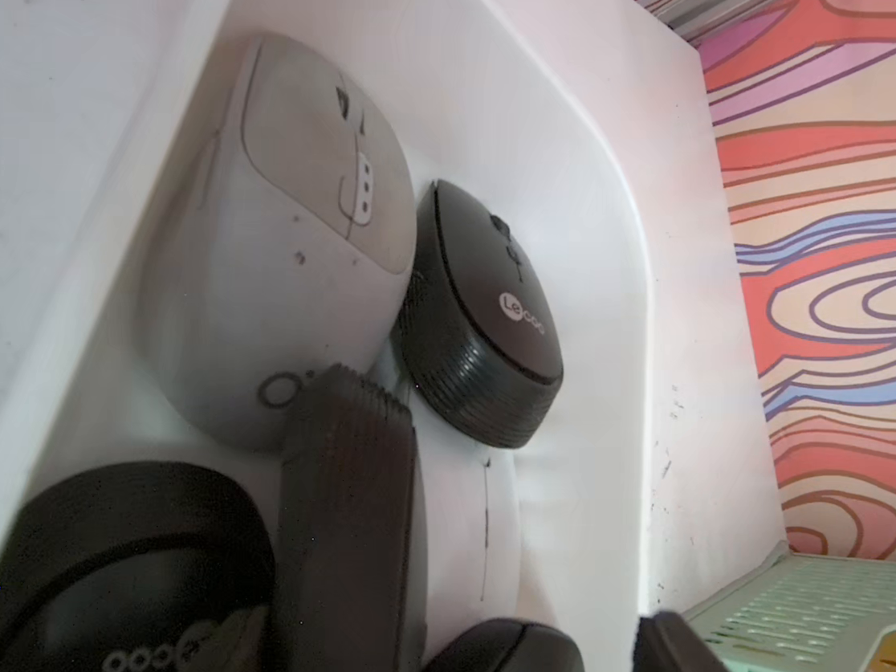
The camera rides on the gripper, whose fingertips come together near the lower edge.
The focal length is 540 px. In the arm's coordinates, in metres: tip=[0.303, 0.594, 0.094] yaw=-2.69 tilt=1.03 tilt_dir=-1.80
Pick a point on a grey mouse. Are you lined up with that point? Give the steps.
Grey mouse: pixel (288, 231)
Going straight down, the gripper lands at: (265, 591)
Offset right in the picture ~ -0.025 m (as if seen from straight overhead; perspective puts the point's pixel right of the landing spot)
Offset up in the picture ~ 0.078 m
Picture right, in the arm's axes = (cos(yaw), sin(yaw)) = (cos(-2.69), sin(-2.69)) = (-0.900, -0.436)
Picture up, in the arm's axes = (-sin(yaw), cos(yaw)) = (0.436, -0.900)
Move = offset right * picture right + offset up * picture up = -0.025 * (-0.900, -0.436) + 0.078 * (0.436, -0.900) = (0.057, -0.059) m
Goal = tip + move = (0.303, 0.594) + (0.057, -0.059) = (0.360, 0.535) m
Distance to move = sqrt(0.057**2 + (-0.059)**2) = 0.082 m
Lined up (within 0.02 m)? 0.082 >= 0.02, so no
